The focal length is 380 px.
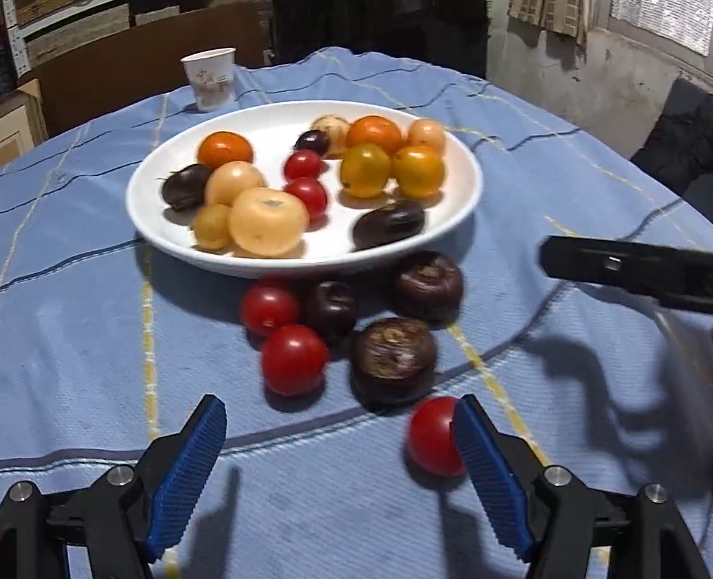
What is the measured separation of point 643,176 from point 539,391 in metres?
0.362

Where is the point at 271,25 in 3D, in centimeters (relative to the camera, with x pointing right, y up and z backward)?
(-28.9, 94.7, -106.6)

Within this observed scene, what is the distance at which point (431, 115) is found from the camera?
41.8 cm

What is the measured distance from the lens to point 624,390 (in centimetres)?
15.5

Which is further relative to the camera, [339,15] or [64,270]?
[339,15]

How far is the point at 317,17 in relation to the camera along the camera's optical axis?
1.064 m

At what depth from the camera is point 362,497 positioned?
0.422 feet

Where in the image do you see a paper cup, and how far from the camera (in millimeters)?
(210, 76), 408 millimeters

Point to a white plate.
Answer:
(149,210)

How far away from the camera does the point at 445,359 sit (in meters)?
0.177

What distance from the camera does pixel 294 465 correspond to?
138mm

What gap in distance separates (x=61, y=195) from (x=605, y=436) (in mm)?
495

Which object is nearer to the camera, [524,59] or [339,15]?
[339,15]

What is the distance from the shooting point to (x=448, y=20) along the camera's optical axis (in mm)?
1272

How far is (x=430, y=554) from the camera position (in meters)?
0.111

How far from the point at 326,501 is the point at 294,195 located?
169 mm

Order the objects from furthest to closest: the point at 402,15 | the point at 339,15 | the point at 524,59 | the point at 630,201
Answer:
the point at 524,59 > the point at 402,15 > the point at 339,15 > the point at 630,201

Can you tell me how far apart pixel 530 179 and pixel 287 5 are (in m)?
1.176

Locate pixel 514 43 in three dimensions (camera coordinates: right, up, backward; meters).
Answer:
(0.746, 1.145, -1.350)
